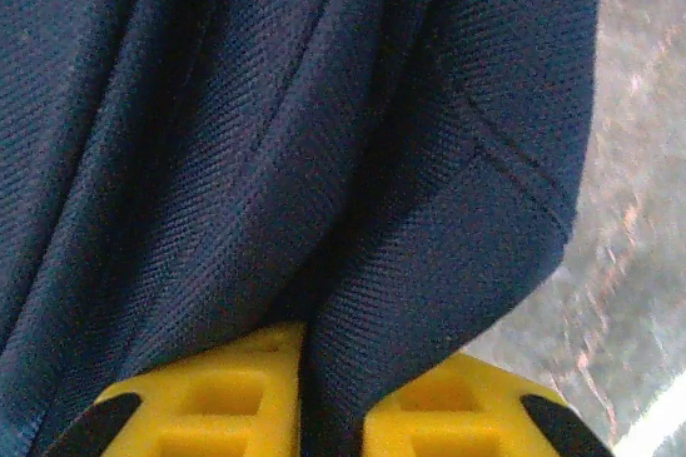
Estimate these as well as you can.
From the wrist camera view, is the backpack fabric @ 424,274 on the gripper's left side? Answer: no
